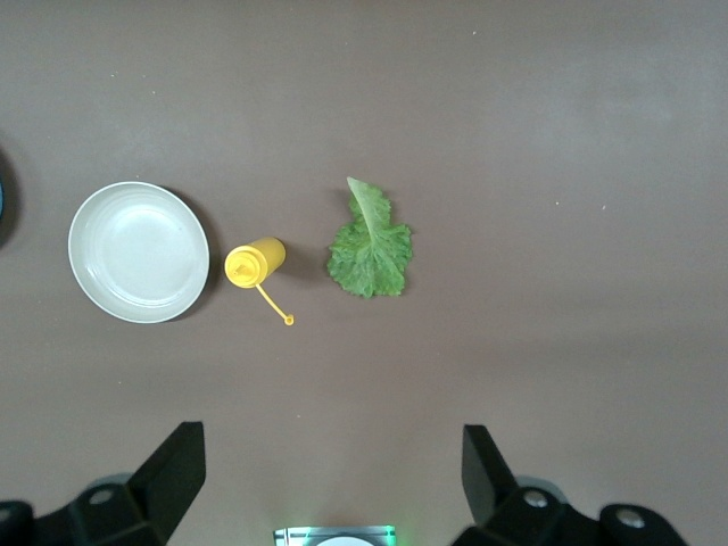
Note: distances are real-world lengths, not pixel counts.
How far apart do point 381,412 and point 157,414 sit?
0.35 m

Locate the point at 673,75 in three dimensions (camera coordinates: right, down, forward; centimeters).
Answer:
(40.3, -26.1, 57.1)

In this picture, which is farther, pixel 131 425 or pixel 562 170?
pixel 131 425

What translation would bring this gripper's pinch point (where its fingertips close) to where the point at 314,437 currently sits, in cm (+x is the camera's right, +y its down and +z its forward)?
(-7.0, 19.2, 51.7)

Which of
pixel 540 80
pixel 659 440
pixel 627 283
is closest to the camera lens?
pixel 540 80

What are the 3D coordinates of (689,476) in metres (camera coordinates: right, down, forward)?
(0.501, 0.312, 0.677)

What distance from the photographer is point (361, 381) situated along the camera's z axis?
66.2cm

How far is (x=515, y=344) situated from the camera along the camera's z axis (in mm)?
644

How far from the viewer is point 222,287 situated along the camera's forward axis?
64.0 cm

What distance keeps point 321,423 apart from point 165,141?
0.47 meters

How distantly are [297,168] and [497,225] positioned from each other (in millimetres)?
288

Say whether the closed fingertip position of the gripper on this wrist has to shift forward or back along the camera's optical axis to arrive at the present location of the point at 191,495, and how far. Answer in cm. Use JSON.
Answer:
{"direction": "back", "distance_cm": 2.3}

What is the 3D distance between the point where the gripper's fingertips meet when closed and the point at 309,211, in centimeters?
48.1

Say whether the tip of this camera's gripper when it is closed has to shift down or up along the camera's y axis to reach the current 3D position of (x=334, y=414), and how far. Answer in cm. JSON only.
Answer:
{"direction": "down", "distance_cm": 15.4}

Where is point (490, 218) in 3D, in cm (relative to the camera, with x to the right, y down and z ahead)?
(17.2, -7.8, 61.2)

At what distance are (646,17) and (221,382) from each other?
77.0 centimetres

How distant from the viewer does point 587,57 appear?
1.870 ft

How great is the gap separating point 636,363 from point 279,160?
0.59 metres

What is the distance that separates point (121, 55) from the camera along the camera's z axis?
58.3 cm

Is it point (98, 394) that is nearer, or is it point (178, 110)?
point (178, 110)

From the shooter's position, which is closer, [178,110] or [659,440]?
[178,110]

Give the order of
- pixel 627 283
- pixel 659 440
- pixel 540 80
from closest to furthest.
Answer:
pixel 540 80, pixel 627 283, pixel 659 440

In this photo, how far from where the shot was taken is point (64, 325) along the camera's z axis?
65.7 cm

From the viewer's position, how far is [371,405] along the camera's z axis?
0.67 m

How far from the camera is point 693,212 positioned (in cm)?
60.3

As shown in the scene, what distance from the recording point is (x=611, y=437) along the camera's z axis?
0.67m

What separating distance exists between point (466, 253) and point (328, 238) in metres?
0.20
